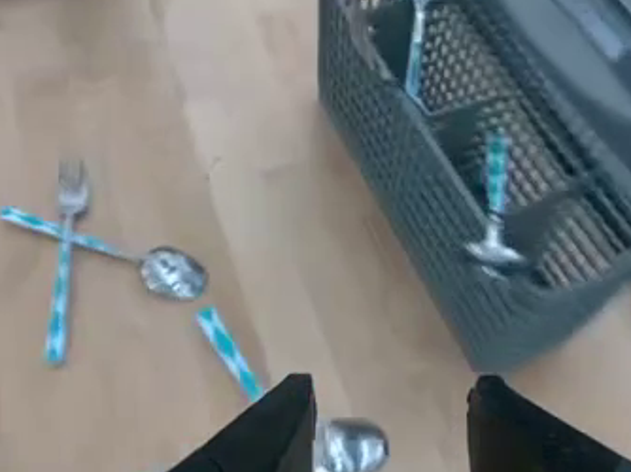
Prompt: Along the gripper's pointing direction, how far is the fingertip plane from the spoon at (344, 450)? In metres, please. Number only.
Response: 0.258

